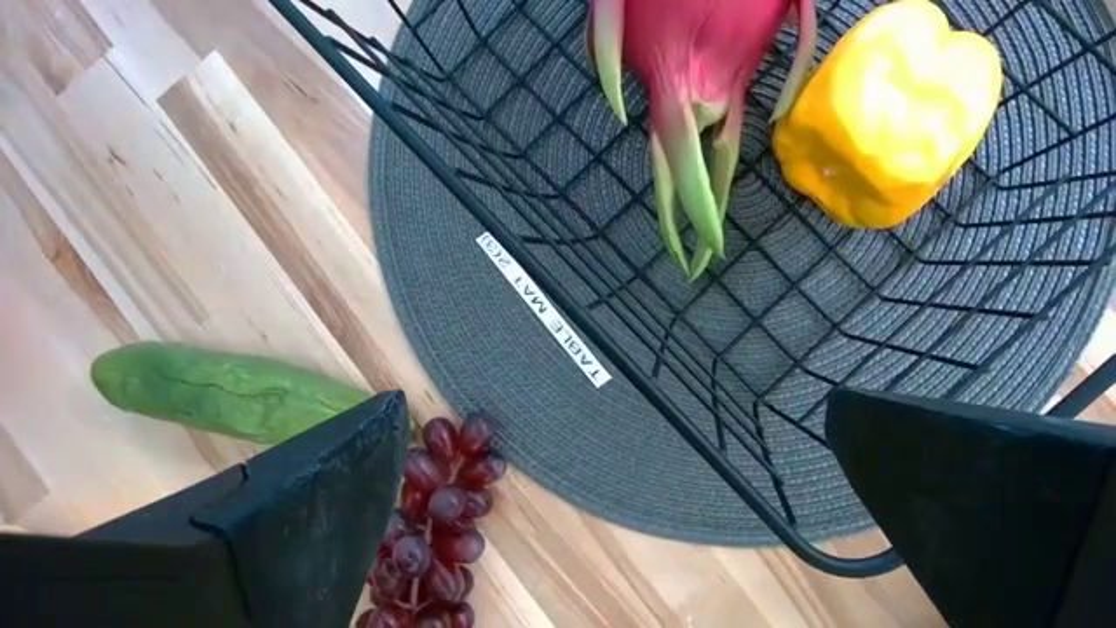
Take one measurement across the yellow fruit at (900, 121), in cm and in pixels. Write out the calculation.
Real span ≈ 6.7 cm
Endpoints: (823, 61), (959, 167)
Span in the image = √((959 - 823)² + (167 - 61)²) = 172 px
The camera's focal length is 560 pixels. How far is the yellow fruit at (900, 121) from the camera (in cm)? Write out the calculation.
Depth = focal length × real span / span in the image = 560 × 6.7 / 172 = 21.8 cm
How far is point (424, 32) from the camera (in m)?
0.30
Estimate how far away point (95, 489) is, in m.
0.31
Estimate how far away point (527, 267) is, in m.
0.17
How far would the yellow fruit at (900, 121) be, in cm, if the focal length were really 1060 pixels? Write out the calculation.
Depth = focal length × real span / span in the image = 1060 × 6.7 / 172 = 41.3 cm
